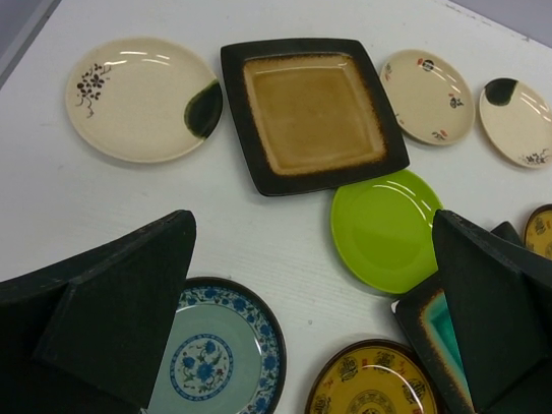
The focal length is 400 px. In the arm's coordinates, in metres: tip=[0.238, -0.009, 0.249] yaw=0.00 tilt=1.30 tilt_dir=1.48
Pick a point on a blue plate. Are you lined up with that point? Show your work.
Blue plate: pixel (225, 358)
Spot straight below the gripper: (237, 292)
Offset right in the image ≈ -0.005 m
Offset up in the image ≈ -0.058 m
Image right, in the arm's axes = (cos(yaw), sin(yaw)) = (cos(0.00), sin(0.00)) = (1.000, 0.000)
Image up, in the arm's axes = (-sin(yaw), cos(yaw)) = (0.000, 1.000)
Move = offset right · image right + offset up · image up = -0.005 · (1.000, 0.000) + (-0.058) · (0.000, 1.000) = (-0.005, -0.058) m
Goal = tip + move = (0.238, -0.009) + (-0.005, -0.058) = (0.233, -0.067) m
Length of the move = √((-0.005)² + (-0.058)²) = 0.058 m
Lined up (within 0.02 m)? 0.058 ≥ 0.02, so no
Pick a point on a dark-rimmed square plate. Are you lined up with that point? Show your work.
Dark-rimmed square plate: pixel (317, 126)
Spot straight below the gripper: (237, 292)
Offset right in the image ≈ 0.079 m
Offset up in the image ≈ 0.194 m
Image right, in the arm's axes = (cos(yaw), sin(yaw)) = (cos(0.00), sin(0.00)) = (1.000, 0.000)
Image up, in the arm's axes = (-sin(yaw), cos(yaw)) = (0.000, 1.000)
Move = offset right · image right + offset up · image up = 0.079 · (1.000, 0.000) + 0.194 · (0.000, 1.000) = (0.079, 0.194) m
Goal = tip + move = (0.238, -0.009) + (0.079, 0.194) = (0.317, 0.185) m
Length of the move = √(0.079² + 0.194²) = 0.209 m
Lined up (within 0.02 m)? 0.209 ≥ 0.02, so no
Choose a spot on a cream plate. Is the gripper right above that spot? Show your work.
Cream plate: pixel (143, 98)
Spot straight below the gripper: (237, 292)
Offset right in the image ≈ -0.113 m
Offset up in the image ≈ 0.193 m
Image right, in the arm's axes = (cos(yaw), sin(yaw)) = (cos(0.00), sin(0.00)) = (1.000, 0.000)
Image up, in the arm's axes = (-sin(yaw), cos(yaw)) = (0.000, 1.000)
Move = offset right · image right + offset up · image up = -0.113 · (1.000, 0.000) + 0.193 · (0.000, 1.000) = (-0.113, 0.193) m
Goal = tip + move = (0.238, -0.009) + (-0.113, 0.193) = (0.125, 0.184) m
Length of the move = √((-0.113)² + 0.193²) = 0.224 m
Lined up (within 0.02 m)? 0.224 ≥ 0.02, so no
